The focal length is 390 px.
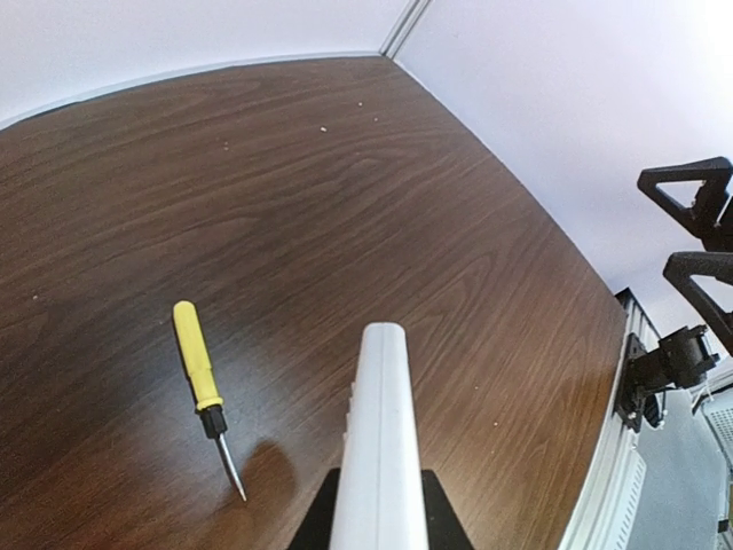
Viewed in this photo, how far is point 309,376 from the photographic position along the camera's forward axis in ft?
0.97

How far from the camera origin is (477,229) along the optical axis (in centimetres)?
50.7

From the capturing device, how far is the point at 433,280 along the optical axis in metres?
0.41

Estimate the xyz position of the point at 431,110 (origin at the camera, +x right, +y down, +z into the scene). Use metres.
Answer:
(0.098, -0.315, 0.638)

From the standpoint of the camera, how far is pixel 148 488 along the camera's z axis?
0.644 feet

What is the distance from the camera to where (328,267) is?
35.7cm

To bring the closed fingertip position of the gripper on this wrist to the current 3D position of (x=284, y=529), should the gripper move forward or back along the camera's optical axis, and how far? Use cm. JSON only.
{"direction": "forward", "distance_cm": 13.1}

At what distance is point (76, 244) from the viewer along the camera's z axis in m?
0.25

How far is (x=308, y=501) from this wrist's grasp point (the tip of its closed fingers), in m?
0.19

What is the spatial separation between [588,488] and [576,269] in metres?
0.37

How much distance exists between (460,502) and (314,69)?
608mm

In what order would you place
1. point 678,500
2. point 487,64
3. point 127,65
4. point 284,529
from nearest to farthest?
point 284,529 < point 127,65 < point 678,500 < point 487,64

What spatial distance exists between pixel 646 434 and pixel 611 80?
586mm

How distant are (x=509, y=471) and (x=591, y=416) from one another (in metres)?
0.18

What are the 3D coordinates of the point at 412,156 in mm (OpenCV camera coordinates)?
(52, -185, 526)

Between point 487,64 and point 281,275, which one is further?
point 487,64

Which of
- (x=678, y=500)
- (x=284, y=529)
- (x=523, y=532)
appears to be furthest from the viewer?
(x=678, y=500)

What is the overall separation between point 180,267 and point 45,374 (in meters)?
0.14

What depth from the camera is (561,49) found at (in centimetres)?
53.7

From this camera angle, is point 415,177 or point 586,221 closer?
point 415,177

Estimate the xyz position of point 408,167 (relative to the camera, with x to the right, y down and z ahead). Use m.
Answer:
(0.043, -0.160, 0.503)

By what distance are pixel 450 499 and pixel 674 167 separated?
315 millimetres

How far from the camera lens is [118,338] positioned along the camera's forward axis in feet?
0.77

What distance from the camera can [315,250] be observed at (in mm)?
360

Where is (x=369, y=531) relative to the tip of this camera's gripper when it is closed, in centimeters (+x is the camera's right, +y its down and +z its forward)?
(-0.2, -1.3, -3.8)

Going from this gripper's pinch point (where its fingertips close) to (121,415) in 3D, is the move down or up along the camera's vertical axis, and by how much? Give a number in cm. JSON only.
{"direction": "down", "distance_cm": 3.4}

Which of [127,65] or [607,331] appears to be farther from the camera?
[607,331]
